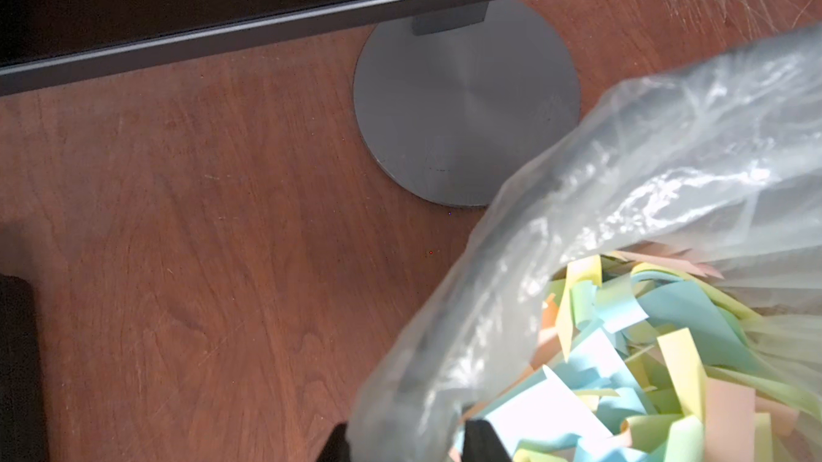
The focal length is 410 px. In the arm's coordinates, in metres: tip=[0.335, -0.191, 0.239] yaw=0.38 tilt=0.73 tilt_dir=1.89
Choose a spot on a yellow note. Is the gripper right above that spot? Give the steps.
Yellow note: pixel (676, 344)
Where the gripper would land: (418, 426)
Offset right in the image ~ 0.113 m
Offset up in the image ~ 0.011 m
Image right, in the arm's axes = (cos(yaw), sin(yaw)) = (cos(0.38), sin(0.38)) = (0.929, 0.371)
Image up, in the arm's axes = (-sin(yaw), cos(yaw)) = (-0.371, 0.929)
Move = offset right * image right + offset up * image up = 0.113 * (0.929, 0.371) + 0.011 * (-0.371, 0.929) = (0.101, 0.052) m
New position = tip + move = (0.335, -0.191) + (0.101, 0.052) = (0.436, -0.139) m
Length of the move = sqrt(0.101**2 + 0.052**2) = 0.114 m
Lined up (within 0.02 m)? 0.114 >= 0.02, so no
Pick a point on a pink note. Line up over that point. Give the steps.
Pink note: pixel (729, 423)
Where the gripper would land: (418, 426)
Offset right in the image ~ 0.132 m
Offset up in the image ~ -0.018 m
Image right, in the arm's axes = (cos(yaw), sin(yaw)) = (cos(0.38), sin(0.38)) = (0.929, 0.371)
Image up, in the arm's axes = (-sin(yaw), cos(yaw)) = (-0.371, 0.929)
Move = offset right * image right + offset up * image up = 0.132 * (0.929, 0.371) + (-0.018) * (-0.371, 0.929) = (0.129, 0.032) m
New position = tip + move = (0.335, -0.191) + (0.129, 0.032) = (0.464, -0.159) m
Length of the move = sqrt(0.129**2 + 0.032**2) = 0.133 m
Lined up before the move (within 0.02 m)? 0.133 >= 0.02, so no
